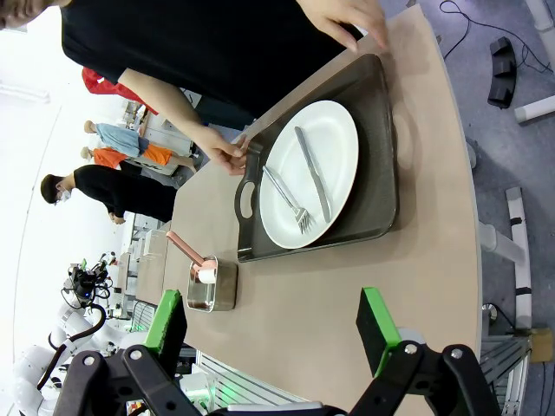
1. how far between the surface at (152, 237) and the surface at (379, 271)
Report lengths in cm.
218.9 cm
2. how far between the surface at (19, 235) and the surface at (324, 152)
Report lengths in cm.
544.6 cm
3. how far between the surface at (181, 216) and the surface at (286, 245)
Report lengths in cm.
76.9 cm
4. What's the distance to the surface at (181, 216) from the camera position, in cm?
117.4 cm
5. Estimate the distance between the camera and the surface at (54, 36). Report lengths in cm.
328.1 cm
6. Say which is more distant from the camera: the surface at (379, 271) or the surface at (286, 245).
The surface at (286, 245)
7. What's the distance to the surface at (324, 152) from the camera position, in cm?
49.9 cm
